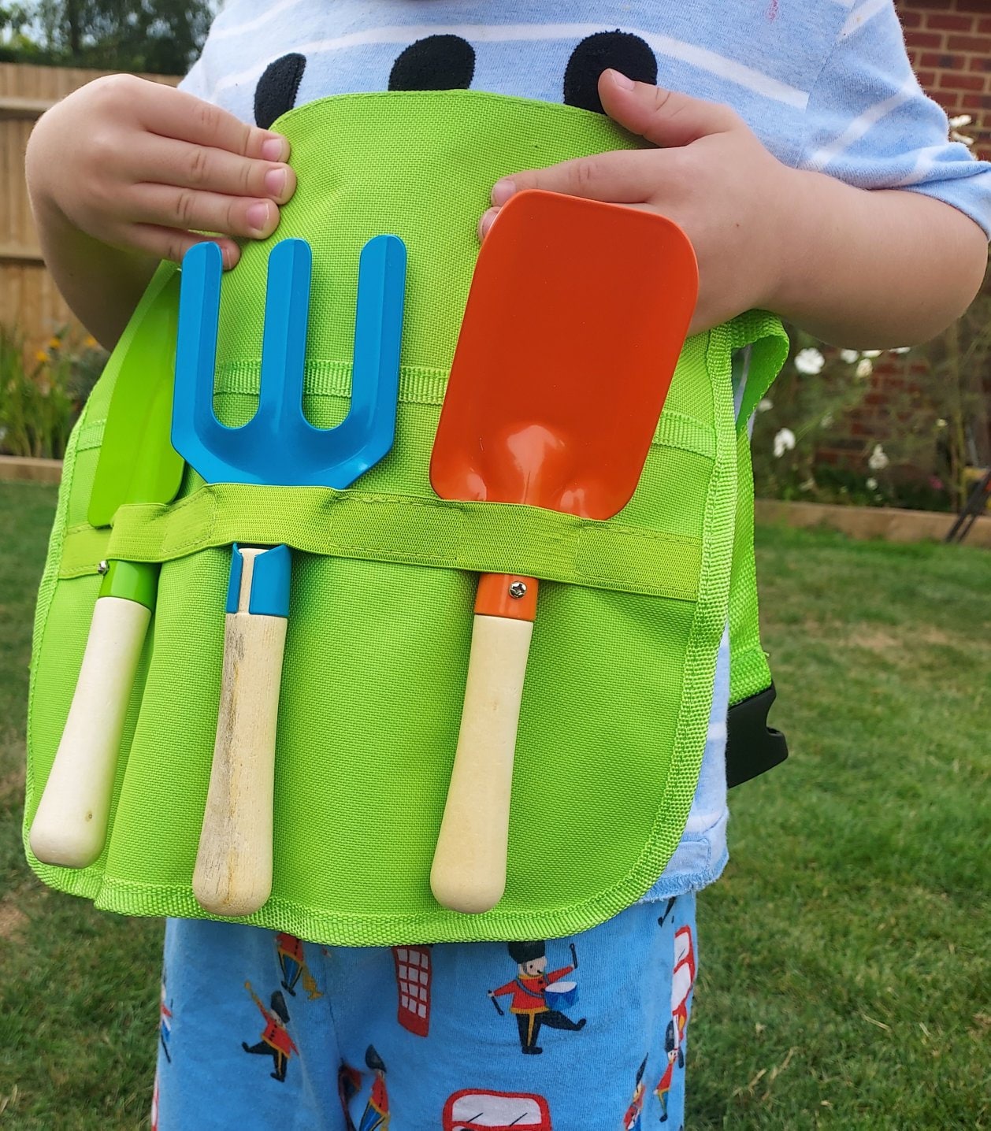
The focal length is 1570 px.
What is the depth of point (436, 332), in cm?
47.7
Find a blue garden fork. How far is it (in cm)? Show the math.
Pixel: (269, 569)
Edge pixels: (223, 914), (302, 241)
Apparent size = sqrt((302 - 223)^2 + (914 - 241)^2) = 678 px
Physical size ≈ 20.3 cm
Distance from the camera = focal length * physical size / apparent size = 1570 * 20.3 / 678 = 47.0 cm
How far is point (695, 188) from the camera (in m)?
0.470
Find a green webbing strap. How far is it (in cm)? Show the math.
Pixel: (395, 537)
Edge pixels: (69, 533), (698, 555)
Apparent size = sqrt((698 - 69)^2 + (555 - 533)^2) = 629 px
Physical size ≈ 18.7 cm
Distance from the camera = focal length * physical size / apparent size = 1570 * 18.7 / 629 = 46.7 cm
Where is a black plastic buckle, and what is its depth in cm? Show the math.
Pixel: (752, 739)
Edge pixels: (746, 780), (760, 691)
Apparent size = sqrt((760 - 746)^2 + (780 - 691)^2) = 90 px
Physical size ≈ 3.2 cm
Distance from the camera = focal length * physical size / apparent size = 1570 * 3.2 / 90 = 55.8 cm
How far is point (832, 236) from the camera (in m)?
0.501
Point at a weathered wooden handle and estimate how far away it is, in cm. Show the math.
Pixel: (243, 765)
Edge pixels: (230, 914), (261, 551)
Apparent size = sqrt((261 - 230)^2 + (914 - 551)^2) = 364 px
Physical size ≈ 10.4 cm
Distance from the camera = focal length * physical size / apparent size = 1570 * 10.4 / 364 = 44.9 cm
